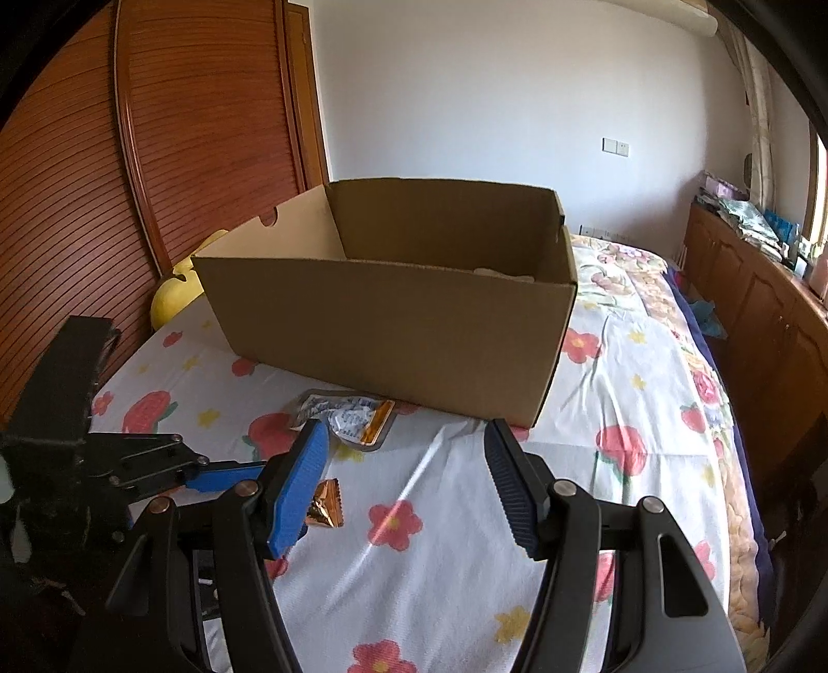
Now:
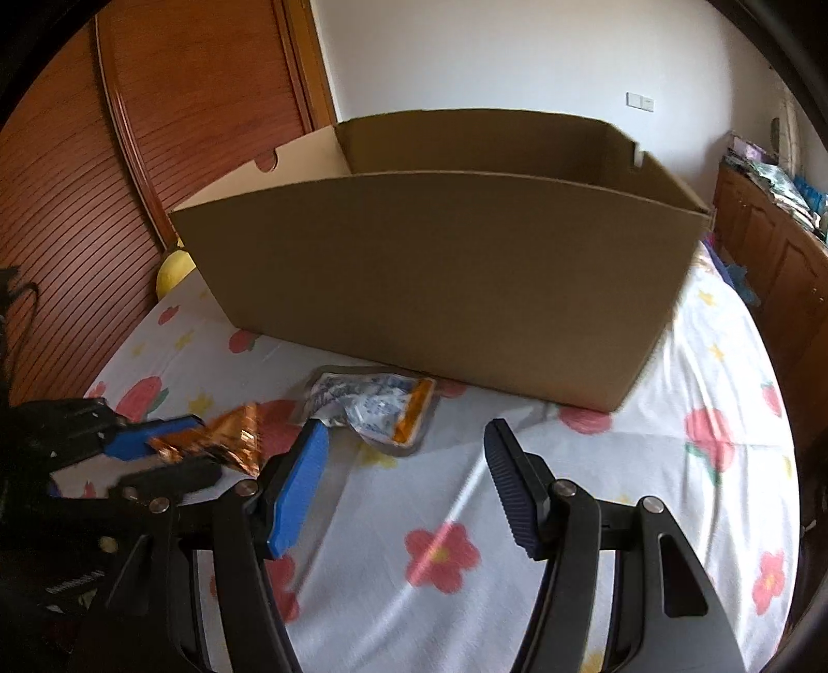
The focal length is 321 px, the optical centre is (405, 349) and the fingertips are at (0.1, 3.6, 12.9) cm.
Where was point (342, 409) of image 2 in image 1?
[326, 418]
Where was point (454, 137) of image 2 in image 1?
[423, 204]
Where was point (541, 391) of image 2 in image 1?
[473, 410]
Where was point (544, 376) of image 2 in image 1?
[473, 399]
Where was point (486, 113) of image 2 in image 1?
[452, 183]
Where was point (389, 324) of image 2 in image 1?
[361, 360]
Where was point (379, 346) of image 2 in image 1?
[354, 377]
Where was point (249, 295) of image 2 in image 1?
[254, 332]
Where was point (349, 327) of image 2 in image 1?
[332, 361]
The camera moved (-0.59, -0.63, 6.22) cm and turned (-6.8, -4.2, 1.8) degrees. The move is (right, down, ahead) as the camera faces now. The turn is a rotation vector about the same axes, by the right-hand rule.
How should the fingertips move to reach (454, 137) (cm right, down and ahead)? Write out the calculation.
Same point in image 1: (423, 204)
Lens distortion: too large to triangulate
Depth by eye: about 24.8 cm
Right of the camera: about 4.5 cm
Down from the camera: about -19.6 cm
From the fingertips = (right, down, depth) - fingertips = (4.5, -19.6, 24.8) - (0.1, 3.6, 12.9) = (4.4, -23.2, 11.9) cm
Is that point where the fingertips would close? no
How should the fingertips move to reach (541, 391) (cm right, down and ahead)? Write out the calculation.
Same point in image 1: (473, 410)
Lens distortion: too large to triangulate
Depth by eye: about 14.8 cm
Right of the camera: about 6.7 cm
Down from the camera: about 2.1 cm
From the fingertips = (right, down, depth) - fingertips = (6.7, 2.1, 14.8) - (0.1, 3.6, 12.9) = (6.6, -1.5, 1.9) cm
Is that point where the fingertips would close? no
